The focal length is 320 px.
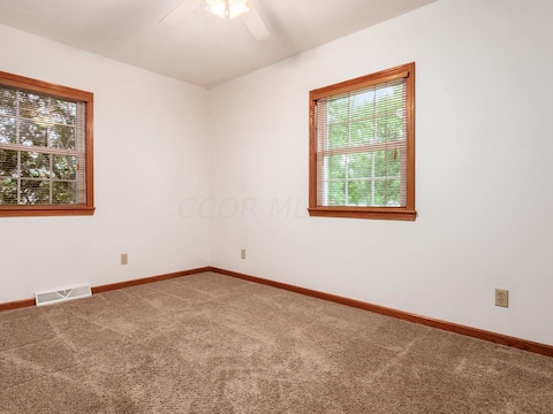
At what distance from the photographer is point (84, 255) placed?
3172 mm

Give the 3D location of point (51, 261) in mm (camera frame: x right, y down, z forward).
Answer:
(-2159, 525, 2937)

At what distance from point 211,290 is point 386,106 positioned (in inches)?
97.3

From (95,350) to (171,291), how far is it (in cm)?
138

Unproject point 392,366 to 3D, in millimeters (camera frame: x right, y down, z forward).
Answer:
(659, 922, 1933)

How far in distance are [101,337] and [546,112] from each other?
3264mm

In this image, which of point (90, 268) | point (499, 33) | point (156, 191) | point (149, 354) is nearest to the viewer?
point (149, 354)

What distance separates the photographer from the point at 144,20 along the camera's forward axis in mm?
2609

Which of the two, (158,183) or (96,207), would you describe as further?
(158,183)

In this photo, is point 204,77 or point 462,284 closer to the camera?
point 462,284

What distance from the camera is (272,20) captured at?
2701 mm

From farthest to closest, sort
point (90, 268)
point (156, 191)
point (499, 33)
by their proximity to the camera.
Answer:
point (156, 191), point (90, 268), point (499, 33)

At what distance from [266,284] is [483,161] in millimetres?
2376

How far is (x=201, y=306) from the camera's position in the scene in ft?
9.55

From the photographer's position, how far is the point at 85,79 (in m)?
3.16

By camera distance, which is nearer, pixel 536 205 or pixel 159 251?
pixel 536 205

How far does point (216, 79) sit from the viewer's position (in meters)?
4.05

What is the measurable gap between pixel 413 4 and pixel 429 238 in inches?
71.2

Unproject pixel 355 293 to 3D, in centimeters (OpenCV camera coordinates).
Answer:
(71, 79, 302)

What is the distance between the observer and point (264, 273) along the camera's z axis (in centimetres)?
377

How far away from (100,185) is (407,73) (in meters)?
3.07

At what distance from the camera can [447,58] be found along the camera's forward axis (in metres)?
2.53

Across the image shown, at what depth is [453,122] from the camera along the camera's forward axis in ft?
8.22
